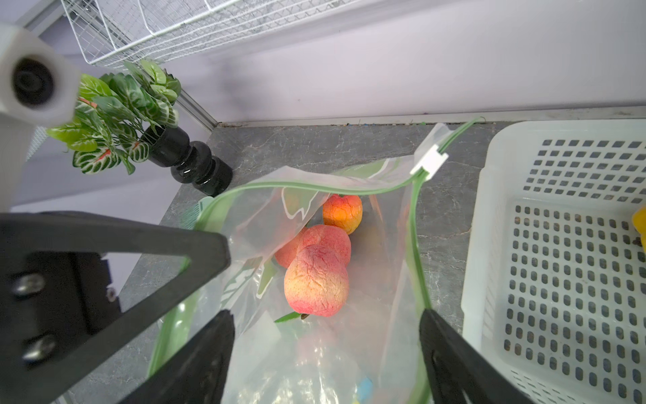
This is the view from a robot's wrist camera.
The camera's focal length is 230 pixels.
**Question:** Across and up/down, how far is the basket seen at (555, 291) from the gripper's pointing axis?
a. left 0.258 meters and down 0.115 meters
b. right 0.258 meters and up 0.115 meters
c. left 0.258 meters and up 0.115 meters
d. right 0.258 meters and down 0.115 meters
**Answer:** d.

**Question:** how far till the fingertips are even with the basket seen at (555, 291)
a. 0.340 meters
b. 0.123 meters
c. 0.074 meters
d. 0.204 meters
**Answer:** b.

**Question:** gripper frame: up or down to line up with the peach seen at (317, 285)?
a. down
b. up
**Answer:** a.

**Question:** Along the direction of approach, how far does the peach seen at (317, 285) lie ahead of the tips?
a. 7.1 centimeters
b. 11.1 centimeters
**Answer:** b.

